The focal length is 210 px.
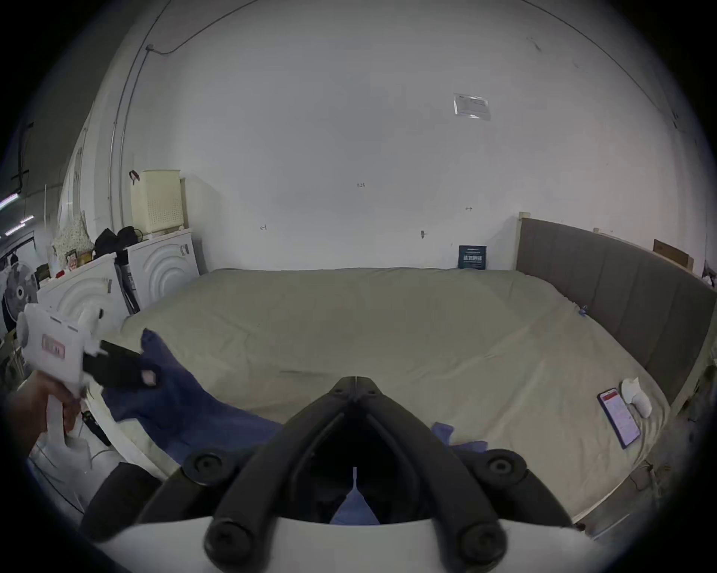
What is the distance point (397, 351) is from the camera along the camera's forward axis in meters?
0.479

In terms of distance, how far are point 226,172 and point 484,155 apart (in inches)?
63.30

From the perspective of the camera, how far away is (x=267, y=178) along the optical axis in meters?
1.119

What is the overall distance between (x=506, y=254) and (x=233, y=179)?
71.21 inches

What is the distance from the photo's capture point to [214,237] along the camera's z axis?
1309mm

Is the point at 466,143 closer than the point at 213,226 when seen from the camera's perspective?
Yes

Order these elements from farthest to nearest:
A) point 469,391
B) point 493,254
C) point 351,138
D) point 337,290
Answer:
point 493,254 → point 351,138 → point 337,290 → point 469,391

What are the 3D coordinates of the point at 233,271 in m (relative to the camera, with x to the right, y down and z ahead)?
(-0.832, -0.105, 1.260)

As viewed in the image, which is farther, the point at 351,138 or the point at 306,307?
the point at 351,138

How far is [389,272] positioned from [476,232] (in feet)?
1.876

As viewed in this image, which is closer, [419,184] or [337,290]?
[337,290]

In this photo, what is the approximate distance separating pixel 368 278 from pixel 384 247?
278 mm

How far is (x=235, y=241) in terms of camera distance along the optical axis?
1.297 m

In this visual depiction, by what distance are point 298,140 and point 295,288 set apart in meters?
0.869

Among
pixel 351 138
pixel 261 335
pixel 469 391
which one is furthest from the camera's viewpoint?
pixel 351 138

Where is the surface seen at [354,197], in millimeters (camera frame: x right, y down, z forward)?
(-21, -494, 1105)

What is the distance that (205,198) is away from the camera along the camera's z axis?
1.209m

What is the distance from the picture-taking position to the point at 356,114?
92.1cm

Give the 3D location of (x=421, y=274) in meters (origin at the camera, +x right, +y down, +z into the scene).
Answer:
(0.313, -0.062, 1.031)

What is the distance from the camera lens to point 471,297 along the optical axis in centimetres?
72.2

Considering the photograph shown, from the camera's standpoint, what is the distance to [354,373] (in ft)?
1.361

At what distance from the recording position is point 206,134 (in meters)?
1.027

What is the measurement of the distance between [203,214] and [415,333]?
163.4 centimetres
